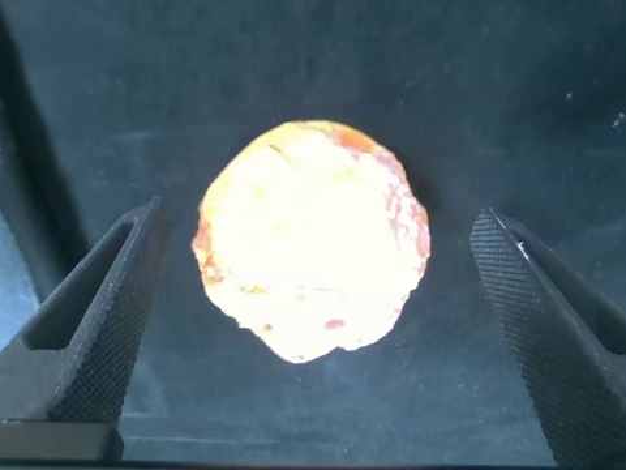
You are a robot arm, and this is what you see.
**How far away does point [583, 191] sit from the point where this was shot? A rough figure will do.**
0.14m

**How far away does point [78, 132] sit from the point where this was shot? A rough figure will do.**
0.14m

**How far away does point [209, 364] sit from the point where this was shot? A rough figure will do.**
0.20m

